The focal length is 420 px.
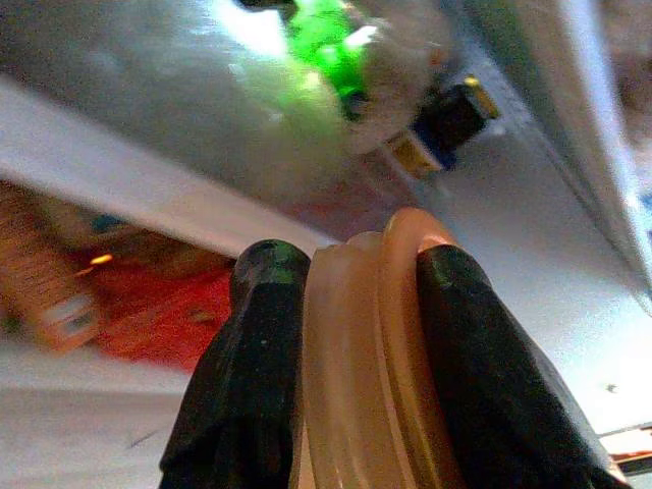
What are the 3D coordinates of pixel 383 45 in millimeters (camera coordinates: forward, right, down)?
(401, 54, -193)

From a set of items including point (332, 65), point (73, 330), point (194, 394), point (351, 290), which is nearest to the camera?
point (194, 394)

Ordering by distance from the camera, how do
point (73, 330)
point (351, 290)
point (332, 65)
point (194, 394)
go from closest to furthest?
point (194, 394) < point (351, 290) < point (73, 330) < point (332, 65)

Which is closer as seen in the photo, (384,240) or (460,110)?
(384,240)

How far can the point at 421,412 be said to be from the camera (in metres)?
0.063

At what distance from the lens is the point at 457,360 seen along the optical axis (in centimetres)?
6.3

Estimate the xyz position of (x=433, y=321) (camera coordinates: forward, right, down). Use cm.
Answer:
(7.2, 1.8, 1.3)

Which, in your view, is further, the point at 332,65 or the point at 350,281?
the point at 332,65

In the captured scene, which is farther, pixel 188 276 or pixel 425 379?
pixel 188 276

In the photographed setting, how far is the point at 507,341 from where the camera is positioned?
0.063 meters

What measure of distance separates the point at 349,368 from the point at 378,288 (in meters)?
0.016

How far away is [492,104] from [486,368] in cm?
52.4

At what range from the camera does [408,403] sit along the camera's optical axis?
0.064 metres

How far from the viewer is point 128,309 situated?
0.979 feet

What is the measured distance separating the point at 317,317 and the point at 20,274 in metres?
0.232

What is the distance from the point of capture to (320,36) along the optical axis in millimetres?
388

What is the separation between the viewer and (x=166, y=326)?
0.315 meters

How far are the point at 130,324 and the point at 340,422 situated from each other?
0.278 metres

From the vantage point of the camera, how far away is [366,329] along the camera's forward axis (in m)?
0.075

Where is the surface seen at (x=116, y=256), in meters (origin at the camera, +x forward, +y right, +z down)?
(0.279, -0.142, 0.008)

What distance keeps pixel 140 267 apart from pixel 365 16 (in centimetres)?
28.9

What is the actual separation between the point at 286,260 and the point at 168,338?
10.40 inches

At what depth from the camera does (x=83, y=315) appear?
27.3 centimetres
